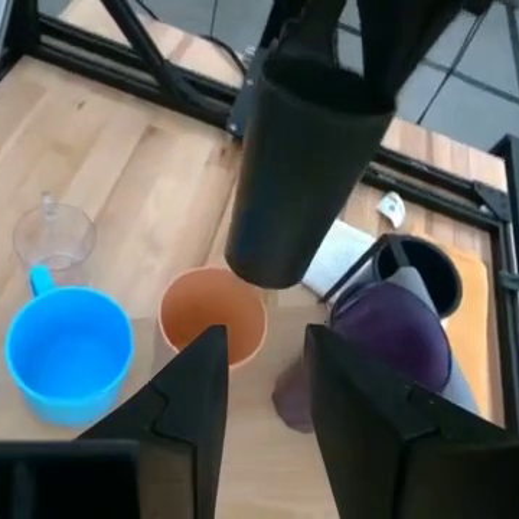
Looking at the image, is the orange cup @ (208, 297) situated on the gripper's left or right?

Aligning the TCP with the orange cup @ (208, 297) requires a shift to the left.

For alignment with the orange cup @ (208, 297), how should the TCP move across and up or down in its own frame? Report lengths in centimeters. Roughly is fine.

The sideways and vertical offset from the gripper's axis to the orange cup @ (208, 297) is 3 cm left and 10 cm down.

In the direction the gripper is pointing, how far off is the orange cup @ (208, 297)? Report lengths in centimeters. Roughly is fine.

Measured along the approach axis, the fingertips are short of the orange cup @ (208, 297) by 24 cm.

